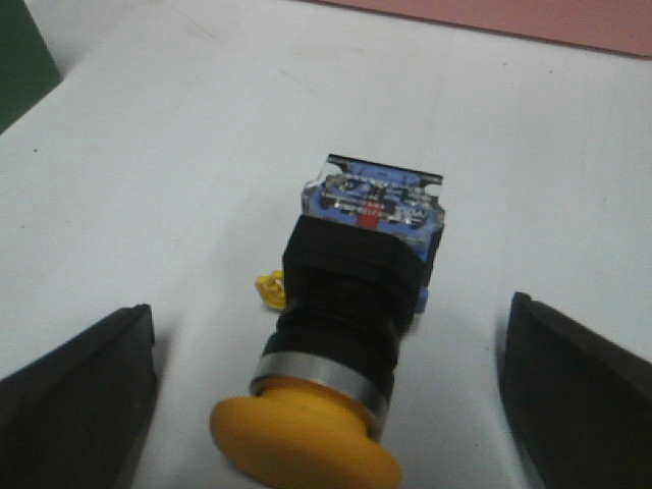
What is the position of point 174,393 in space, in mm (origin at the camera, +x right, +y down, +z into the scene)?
(-39, 44, 129)

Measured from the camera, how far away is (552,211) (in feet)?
0.546

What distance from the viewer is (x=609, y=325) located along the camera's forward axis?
141 mm

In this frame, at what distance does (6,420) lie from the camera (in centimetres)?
6.2

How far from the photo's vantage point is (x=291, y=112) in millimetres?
197

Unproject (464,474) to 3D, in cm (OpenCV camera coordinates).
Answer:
(3.2, 5.9, 11.7)

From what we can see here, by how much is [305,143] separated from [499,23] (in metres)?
0.110

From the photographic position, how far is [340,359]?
0.098m

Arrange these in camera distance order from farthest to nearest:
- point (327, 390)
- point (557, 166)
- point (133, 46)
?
point (133, 46)
point (557, 166)
point (327, 390)

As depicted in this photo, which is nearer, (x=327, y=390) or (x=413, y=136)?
(x=327, y=390)

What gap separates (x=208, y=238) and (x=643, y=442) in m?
0.124

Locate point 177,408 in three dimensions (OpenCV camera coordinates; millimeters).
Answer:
(-38, 47, 127)

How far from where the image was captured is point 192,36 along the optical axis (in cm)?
23.2

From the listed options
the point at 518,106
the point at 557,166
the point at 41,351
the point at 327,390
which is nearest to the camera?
the point at 327,390

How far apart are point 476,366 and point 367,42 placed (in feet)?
0.504

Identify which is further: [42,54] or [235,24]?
[235,24]

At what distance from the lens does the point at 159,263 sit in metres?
0.154

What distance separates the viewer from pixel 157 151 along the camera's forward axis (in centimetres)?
18.3

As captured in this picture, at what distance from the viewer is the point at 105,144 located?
0.186m

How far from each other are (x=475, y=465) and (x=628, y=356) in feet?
0.188

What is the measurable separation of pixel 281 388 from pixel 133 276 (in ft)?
0.244

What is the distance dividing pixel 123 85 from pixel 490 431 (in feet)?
0.607

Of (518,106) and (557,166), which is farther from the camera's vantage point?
(518,106)
